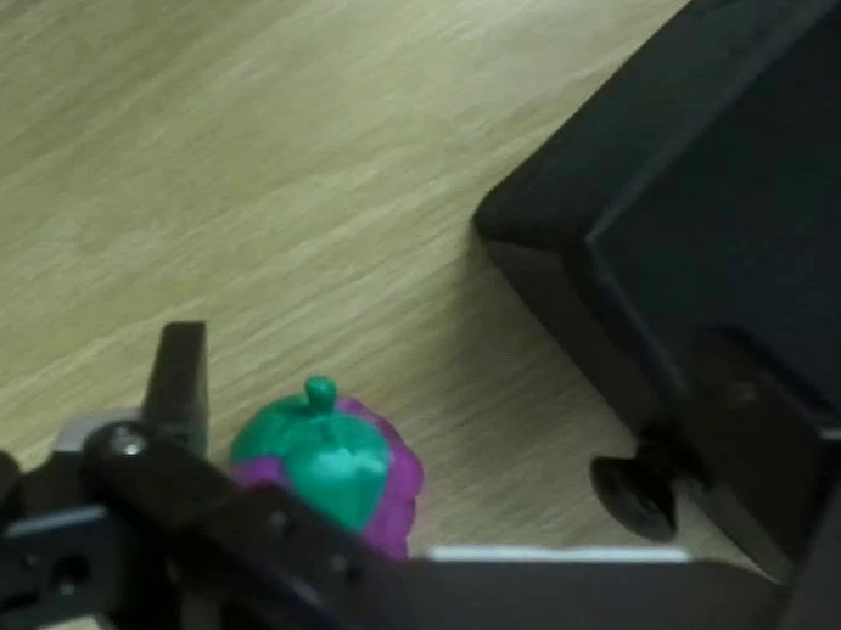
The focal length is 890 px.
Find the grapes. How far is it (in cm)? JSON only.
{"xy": [326, 453], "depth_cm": 20.1}
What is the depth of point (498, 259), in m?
0.227
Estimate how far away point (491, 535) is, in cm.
24.5
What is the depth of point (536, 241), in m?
0.188
